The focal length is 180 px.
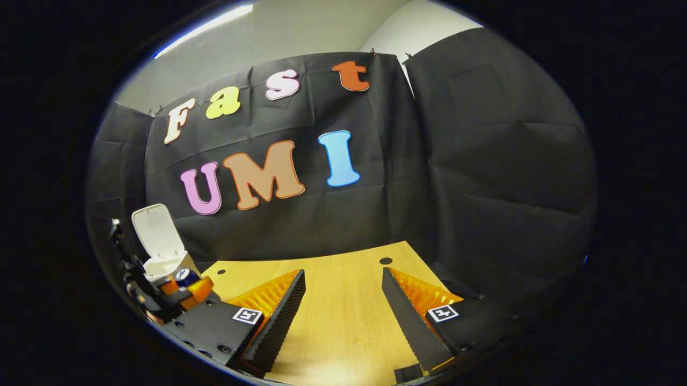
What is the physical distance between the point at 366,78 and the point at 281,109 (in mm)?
576

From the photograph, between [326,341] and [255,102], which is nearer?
[326,341]

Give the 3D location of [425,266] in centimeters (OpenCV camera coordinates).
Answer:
(35.6, 25.6, 61.3)

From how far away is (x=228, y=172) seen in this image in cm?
79.6

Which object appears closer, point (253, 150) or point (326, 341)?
point (326, 341)

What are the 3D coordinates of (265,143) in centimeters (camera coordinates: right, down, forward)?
(-37.0, -39.3, 79.7)

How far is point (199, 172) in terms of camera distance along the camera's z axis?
2.512 feet

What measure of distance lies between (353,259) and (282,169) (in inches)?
24.00

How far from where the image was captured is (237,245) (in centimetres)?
87.5

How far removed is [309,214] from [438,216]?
0.770 m

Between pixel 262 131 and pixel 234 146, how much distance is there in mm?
177

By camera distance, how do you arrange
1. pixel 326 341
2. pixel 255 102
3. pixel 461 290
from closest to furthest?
pixel 326 341, pixel 255 102, pixel 461 290

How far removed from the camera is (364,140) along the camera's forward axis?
856 mm

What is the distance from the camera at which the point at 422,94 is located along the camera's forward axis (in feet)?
2.527

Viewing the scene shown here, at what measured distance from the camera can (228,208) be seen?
32.73 inches

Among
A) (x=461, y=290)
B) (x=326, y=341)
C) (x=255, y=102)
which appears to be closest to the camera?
(x=326, y=341)

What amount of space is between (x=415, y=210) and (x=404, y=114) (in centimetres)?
65.1

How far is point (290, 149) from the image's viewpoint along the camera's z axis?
0.819 m

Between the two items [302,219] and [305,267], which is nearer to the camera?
[305,267]

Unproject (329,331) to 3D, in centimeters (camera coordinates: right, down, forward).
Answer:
(-2.0, 37.2, 37.1)

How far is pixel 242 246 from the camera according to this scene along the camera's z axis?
0.880m

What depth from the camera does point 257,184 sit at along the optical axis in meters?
0.828

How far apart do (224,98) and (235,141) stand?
1.294 feet
